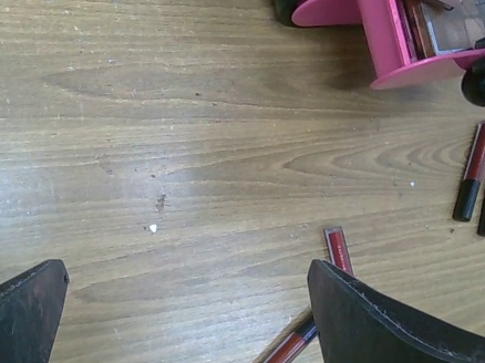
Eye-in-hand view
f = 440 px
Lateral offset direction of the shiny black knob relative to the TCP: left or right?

right

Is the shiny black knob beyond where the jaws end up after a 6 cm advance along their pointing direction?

yes

